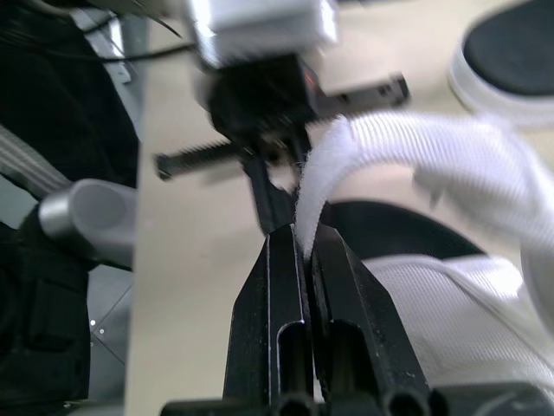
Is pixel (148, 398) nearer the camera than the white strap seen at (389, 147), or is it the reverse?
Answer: That would be the white strap seen at (389, 147).
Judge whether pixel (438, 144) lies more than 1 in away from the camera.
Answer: yes
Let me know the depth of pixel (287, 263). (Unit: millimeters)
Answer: Its depth is about 73 mm.
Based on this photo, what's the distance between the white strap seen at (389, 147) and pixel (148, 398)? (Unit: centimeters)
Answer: About 16.8 cm.
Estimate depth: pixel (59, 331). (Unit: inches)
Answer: About 11.1 in from the camera.
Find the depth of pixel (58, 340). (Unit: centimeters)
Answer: It's roughly 28.2 cm from the lens.
